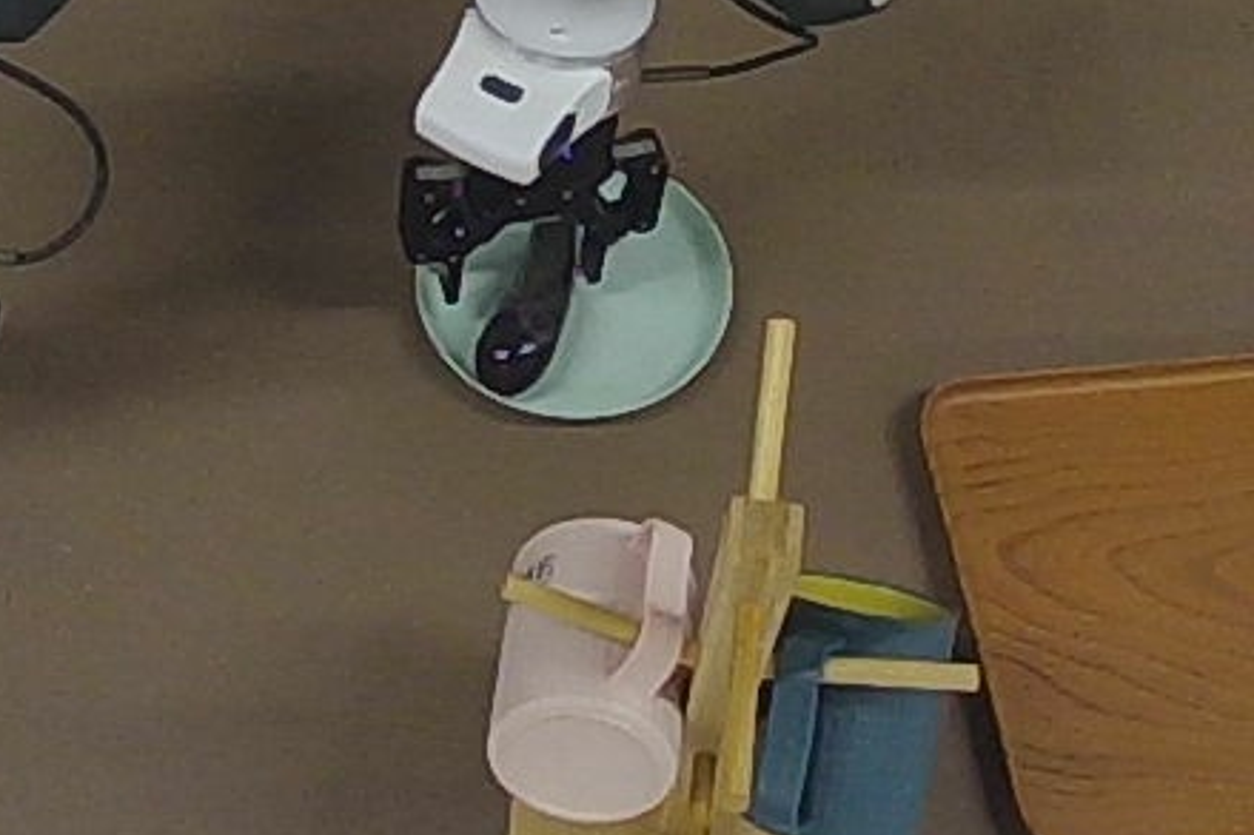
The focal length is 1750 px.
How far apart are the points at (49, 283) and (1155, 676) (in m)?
0.65
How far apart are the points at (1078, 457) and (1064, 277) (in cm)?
12.4
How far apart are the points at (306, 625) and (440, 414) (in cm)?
14.1
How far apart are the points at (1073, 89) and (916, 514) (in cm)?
33.1
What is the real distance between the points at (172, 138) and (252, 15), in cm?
11.1
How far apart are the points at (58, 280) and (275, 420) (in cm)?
16.2
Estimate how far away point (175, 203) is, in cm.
106.9
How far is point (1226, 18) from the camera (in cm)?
117.0
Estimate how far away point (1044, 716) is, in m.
0.88
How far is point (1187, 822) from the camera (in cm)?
85.6
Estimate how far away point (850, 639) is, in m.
0.69
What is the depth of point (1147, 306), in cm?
103.3
